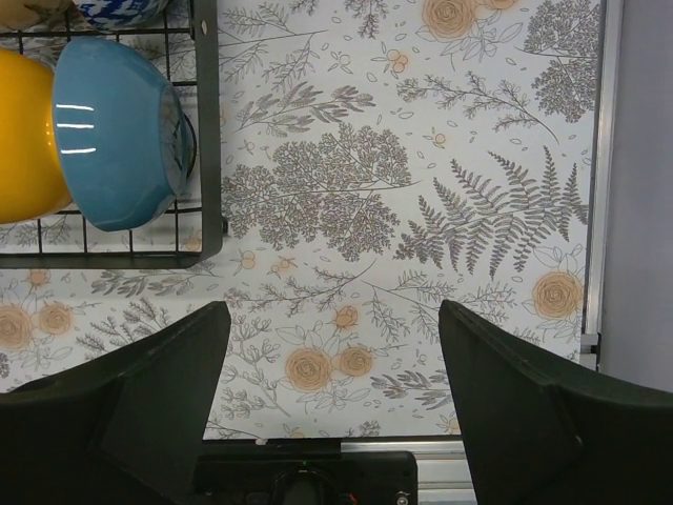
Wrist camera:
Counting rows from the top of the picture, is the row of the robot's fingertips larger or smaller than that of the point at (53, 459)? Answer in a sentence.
The row number is smaller for the robot's fingertips.
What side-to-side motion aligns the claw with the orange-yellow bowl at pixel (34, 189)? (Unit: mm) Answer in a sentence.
The lateral offset of the orange-yellow bowl at pixel (34, 189) from the gripper fingertips is 180 millimetres to the left.
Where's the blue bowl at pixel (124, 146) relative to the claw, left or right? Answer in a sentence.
Relative to my fingers, the blue bowl at pixel (124, 146) is on my left.
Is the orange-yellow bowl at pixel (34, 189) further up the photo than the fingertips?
Yes.
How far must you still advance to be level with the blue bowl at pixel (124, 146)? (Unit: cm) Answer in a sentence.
The gripper's remaining advance to be level with the blue bowl at pixel (124, 146) is 10.7 centimetres.
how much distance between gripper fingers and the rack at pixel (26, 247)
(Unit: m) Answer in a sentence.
The gap from the gripper tips to the rack at pixel (26, 247) is around 0.322 metres.
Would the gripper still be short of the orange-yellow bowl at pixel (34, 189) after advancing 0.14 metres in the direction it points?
No
